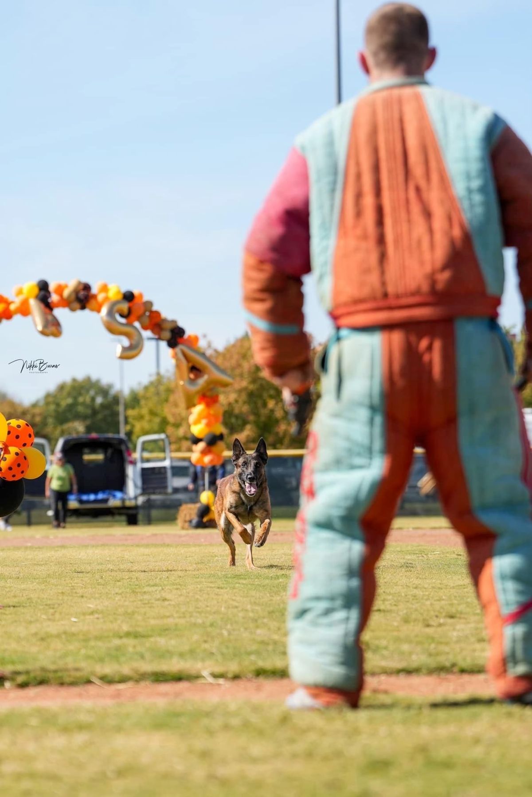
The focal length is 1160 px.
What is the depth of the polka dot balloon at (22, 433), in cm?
1125.0
